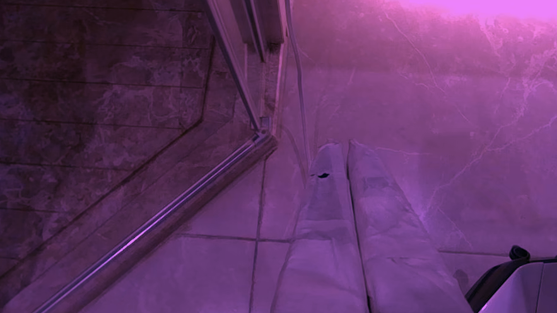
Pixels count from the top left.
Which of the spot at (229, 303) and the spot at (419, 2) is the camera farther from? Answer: spot at (419, 2)
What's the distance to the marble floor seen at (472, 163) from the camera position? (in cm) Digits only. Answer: 61.8
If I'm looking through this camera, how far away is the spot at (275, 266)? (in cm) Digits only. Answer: 59.4
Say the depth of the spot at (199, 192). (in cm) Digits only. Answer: 60.3
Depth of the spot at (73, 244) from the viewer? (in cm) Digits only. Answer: 60.0
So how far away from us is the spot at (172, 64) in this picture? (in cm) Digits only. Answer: 68.8
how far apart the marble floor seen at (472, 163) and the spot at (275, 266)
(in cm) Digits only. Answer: 34.1
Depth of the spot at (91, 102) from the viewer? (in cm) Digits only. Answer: 66.9
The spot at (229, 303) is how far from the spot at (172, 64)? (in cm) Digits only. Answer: 39.0
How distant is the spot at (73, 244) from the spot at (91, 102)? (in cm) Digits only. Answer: 22.1
